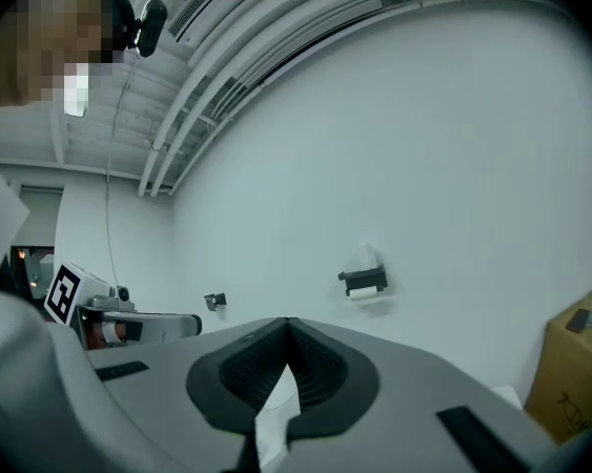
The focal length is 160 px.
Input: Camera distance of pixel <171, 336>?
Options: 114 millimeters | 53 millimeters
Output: 114 millimeters
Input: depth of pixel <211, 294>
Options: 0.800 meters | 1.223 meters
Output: 1.223 meters
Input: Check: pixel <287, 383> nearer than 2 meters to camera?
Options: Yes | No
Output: Yes
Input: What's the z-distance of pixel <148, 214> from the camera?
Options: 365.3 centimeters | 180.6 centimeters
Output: 180.6 centimeters
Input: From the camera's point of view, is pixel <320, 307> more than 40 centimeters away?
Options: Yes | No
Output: Yes
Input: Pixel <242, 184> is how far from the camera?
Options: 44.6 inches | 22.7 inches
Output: 44.6 inches
